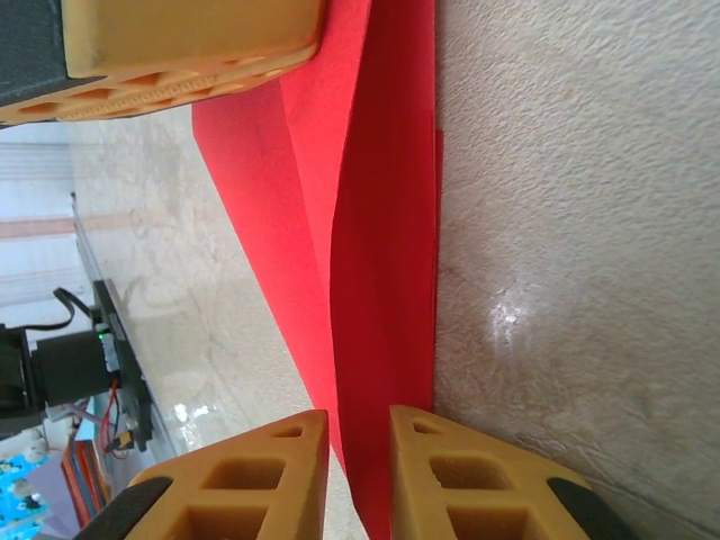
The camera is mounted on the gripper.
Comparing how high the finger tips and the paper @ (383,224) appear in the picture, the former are lower.
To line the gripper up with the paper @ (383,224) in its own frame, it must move 0.041 metres up.
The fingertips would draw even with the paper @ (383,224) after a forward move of 0.012 metres.
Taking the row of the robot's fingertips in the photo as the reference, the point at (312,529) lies below it.
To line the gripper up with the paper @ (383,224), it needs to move 0.004 metres to the right.
